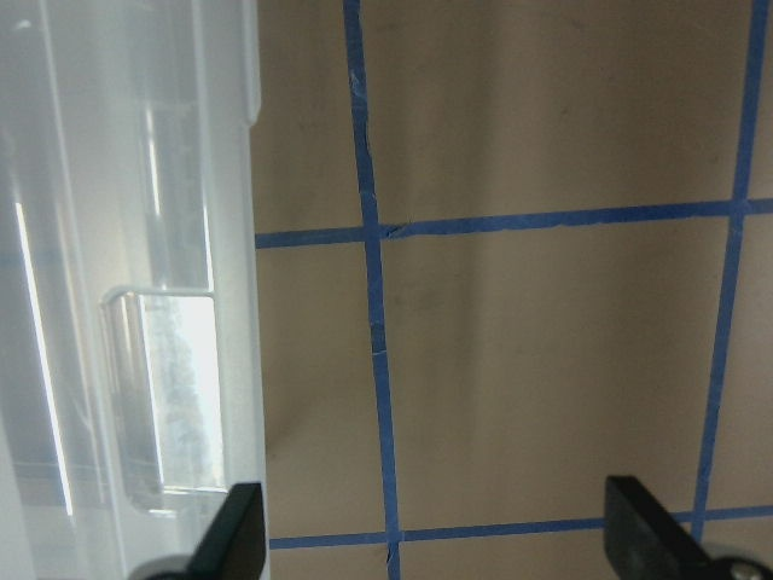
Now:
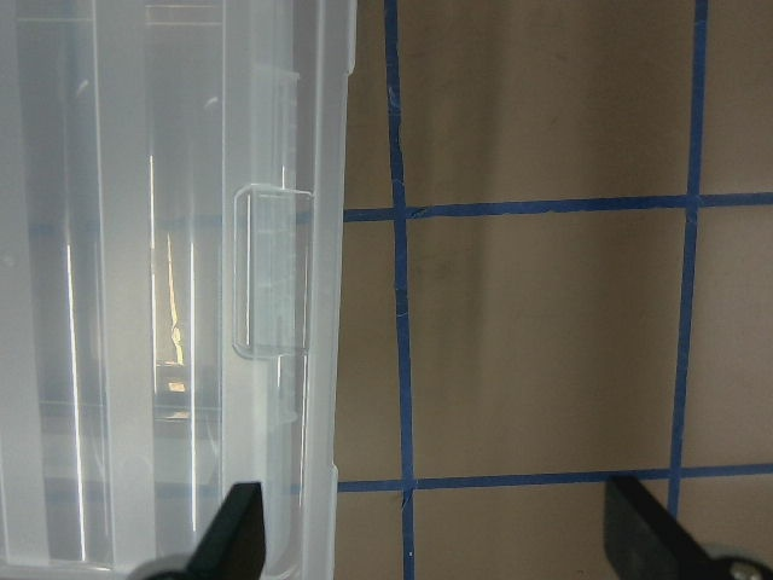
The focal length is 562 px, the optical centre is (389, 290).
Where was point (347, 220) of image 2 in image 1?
[306, 245]
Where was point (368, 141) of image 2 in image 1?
[328, 144]
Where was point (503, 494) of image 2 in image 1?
[502, 544]
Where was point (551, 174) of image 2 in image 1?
[561, 179]
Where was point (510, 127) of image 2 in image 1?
[509, 120]
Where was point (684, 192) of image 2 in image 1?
[728, 197]
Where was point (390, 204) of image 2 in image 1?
[359, 222]
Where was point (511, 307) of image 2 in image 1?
[511, 340]
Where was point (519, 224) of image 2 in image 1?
[521, 241]
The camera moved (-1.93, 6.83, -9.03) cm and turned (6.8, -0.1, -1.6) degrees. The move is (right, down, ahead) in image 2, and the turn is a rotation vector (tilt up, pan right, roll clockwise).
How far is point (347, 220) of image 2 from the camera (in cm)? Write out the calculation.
Match in image 1: (306, 245)
Lens distortion: small
Corrected for the turn = (306, 245) rotated by (-6.8, 0.1, 1.6) degrees = (308, 310)
Disparity in y = 310 - 220 = 90 px
Pixels from centre = 310 - 290 = 20 px
Depth = (focal length · move down - pixels from centre · move ahead) / disparity = (562 · 6.83 - 20 · (-9.03)) / 90 = (3838.46 - (-180.6)) / 90 = 4019.06 / 90 = 44.7 cm
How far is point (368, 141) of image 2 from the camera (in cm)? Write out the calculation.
Match in image 1: (328, 144)
Lens distortion: small
Corrected for the turn = (328, 144) rotated by (-6.8, 0.1, 1.6) degrees = (333, 212)
Disparity in y = 212 - 141 = 71 px
Pixels from centre = 212 - 290 = -78 px
Depth = (focal length · move down - pixels from centre · move ahead) / disparity = (562 · 6.83 - (-78) · (-9.03)) / 71 = (3838.46 - 704.34) / 71 = 3134.12 / 71 = 44.1 cm
